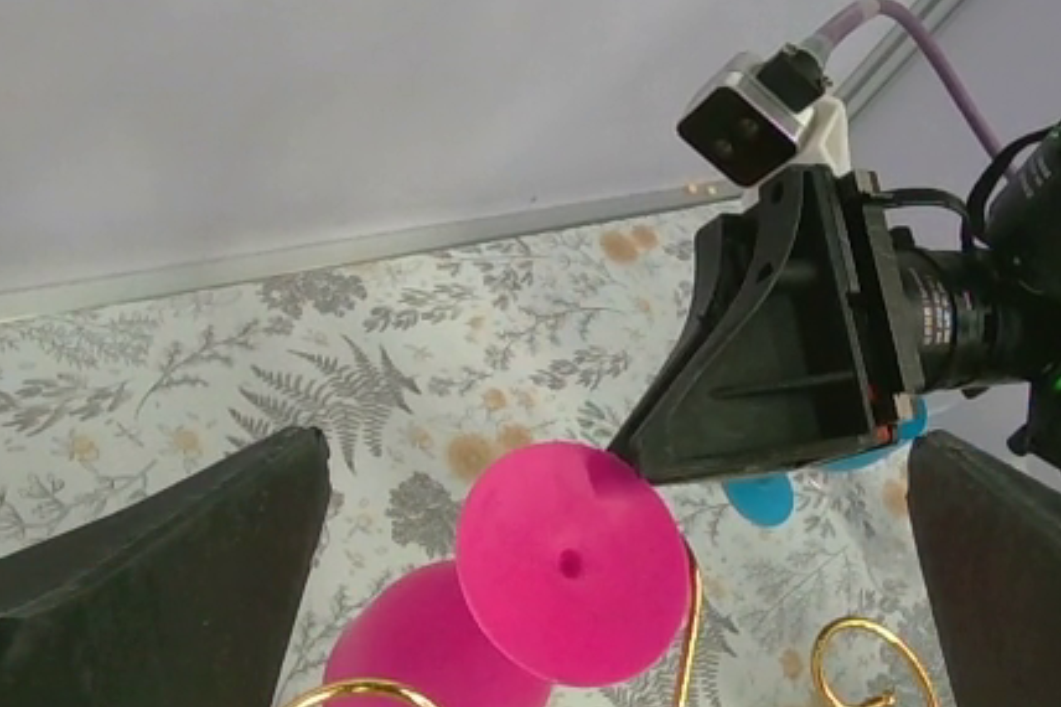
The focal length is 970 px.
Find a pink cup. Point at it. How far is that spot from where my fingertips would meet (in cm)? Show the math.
Where the fingertips would meet: at (612, 443), depth ~ 14.9 cm
Pink cup: at (571, 556), depth ~ 28.9 cm
Ahead = object depth - fingertip depth = 28.9 - 14.9 = 14.0 cm
Right of the fingertips ~ -1.6 cm
Down from the fingertips ~ 5.1 cm
Distance = sqrt(ahead**2 + right**2 + down**2) = sqrt(14.0**2 + (-1.6)**2 + 5.1**2) = 15.0 cm
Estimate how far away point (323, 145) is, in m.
0.658
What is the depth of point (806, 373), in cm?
32.7
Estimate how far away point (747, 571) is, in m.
0.776
